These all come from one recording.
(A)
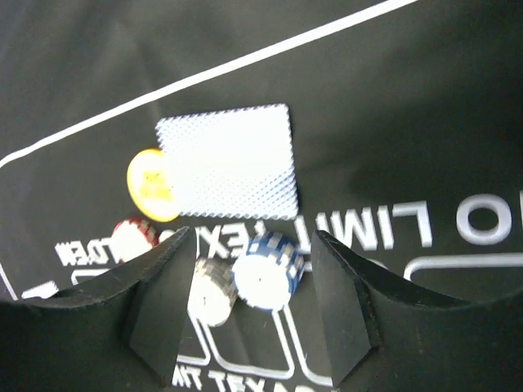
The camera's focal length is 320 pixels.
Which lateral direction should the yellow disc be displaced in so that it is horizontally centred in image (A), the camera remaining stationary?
right

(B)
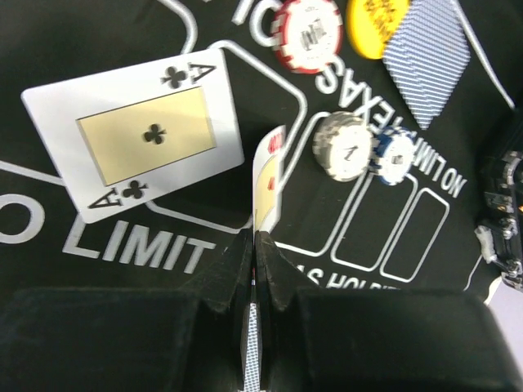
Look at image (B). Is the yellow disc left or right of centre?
right

